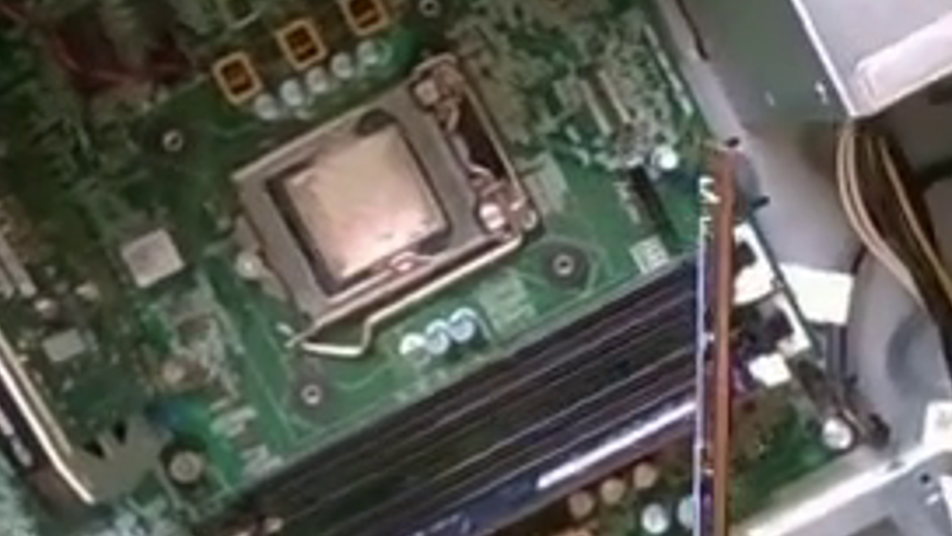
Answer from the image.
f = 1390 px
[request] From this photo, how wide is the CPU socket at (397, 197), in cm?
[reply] ~6.7cm.
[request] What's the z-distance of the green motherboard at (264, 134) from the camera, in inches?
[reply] ~14.1in.
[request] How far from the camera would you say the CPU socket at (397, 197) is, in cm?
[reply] ~35.7cm.
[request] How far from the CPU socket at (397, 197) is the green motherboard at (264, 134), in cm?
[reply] ~3.9cm.
